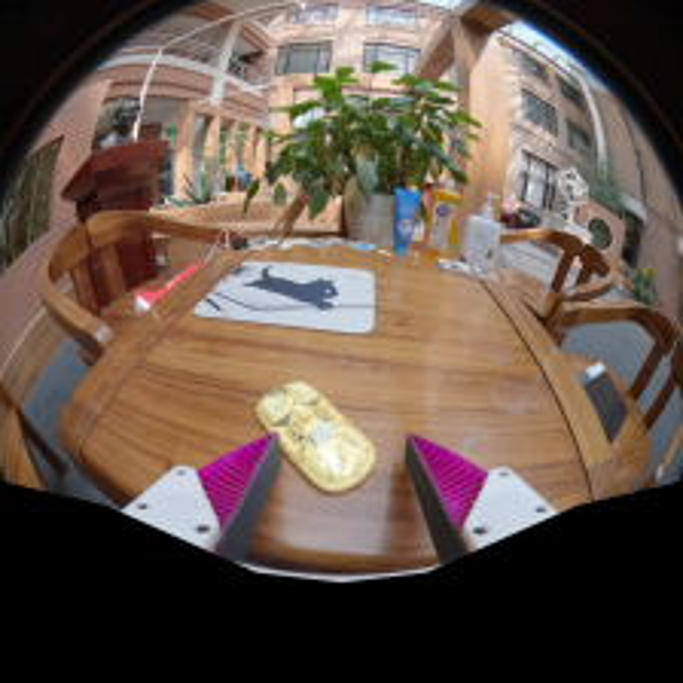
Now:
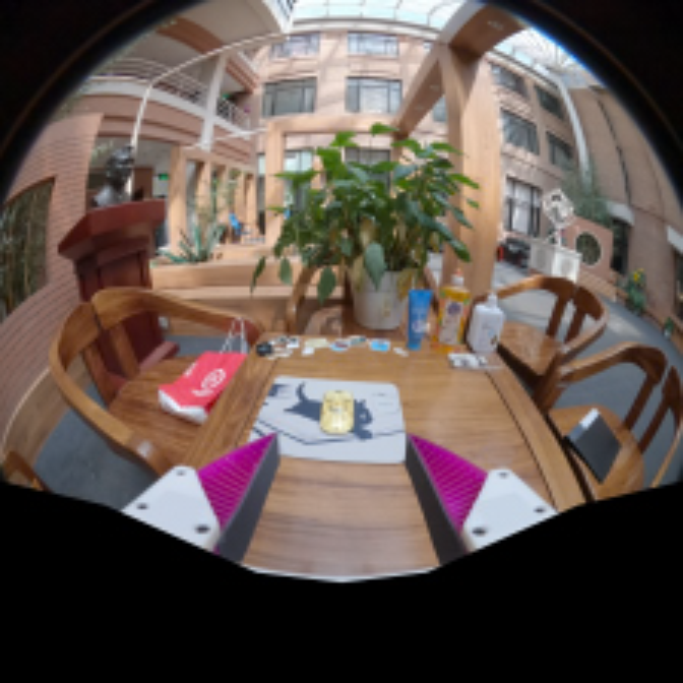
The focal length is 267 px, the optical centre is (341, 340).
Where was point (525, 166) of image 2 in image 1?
[543, 143]
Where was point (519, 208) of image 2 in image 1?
[534, 183]
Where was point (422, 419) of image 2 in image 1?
[398, 302]
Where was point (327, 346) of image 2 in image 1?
[307, 243]
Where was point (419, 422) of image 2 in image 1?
[394, 303]
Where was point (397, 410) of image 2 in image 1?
[370, 290]
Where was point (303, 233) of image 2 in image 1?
[300, 159]
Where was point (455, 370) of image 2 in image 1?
[444, 272]
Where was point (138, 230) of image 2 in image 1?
[140, 168]
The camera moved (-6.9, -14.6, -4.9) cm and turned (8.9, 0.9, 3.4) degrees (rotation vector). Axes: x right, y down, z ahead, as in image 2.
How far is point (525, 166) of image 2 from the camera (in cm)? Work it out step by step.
In image 1: (543, 143)
Lens distortion: too large to triangulate
Estimated depth ≈ 473.5 cm
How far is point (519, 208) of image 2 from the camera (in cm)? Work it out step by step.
In image 1: (534, 183)
Lens distortion: too large to triangulate
Estimated depth ≈ 549.1 cm
